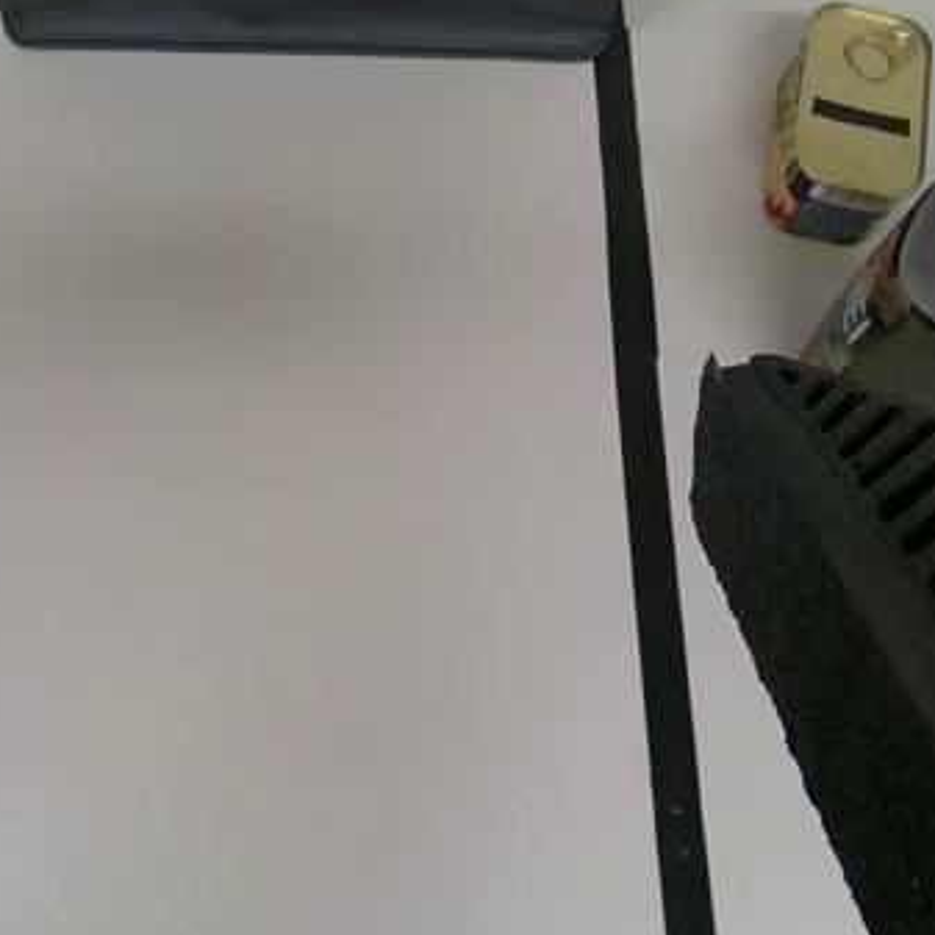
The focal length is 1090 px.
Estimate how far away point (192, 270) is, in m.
0.492
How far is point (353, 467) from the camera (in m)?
0.454
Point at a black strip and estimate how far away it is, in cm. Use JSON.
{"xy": [686, 889], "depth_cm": 38.9}
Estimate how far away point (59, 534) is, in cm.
44.0
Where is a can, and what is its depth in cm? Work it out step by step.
Location: (853, 98)
Edge pixels: (833, 239), (870, 8)
Size in pixels = √((870 - 833)² + (239 - 8)²) = 234 px
Real size ≈ 10.9 cm
Depth = focal length · real size / size in pixels = 1090 · 10.9 / 234 = 50.8 cm
